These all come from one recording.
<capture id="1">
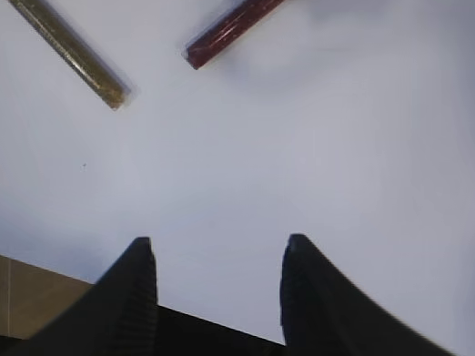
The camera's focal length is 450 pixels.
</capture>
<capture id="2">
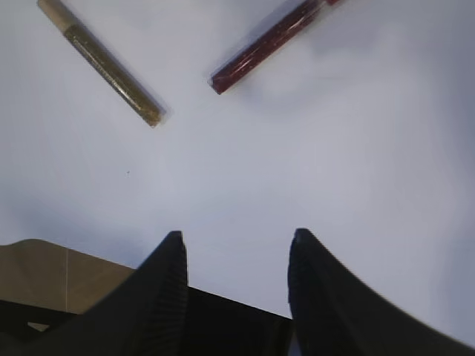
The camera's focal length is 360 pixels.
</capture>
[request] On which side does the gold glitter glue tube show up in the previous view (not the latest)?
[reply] left
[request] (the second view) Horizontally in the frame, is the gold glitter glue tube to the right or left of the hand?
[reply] left
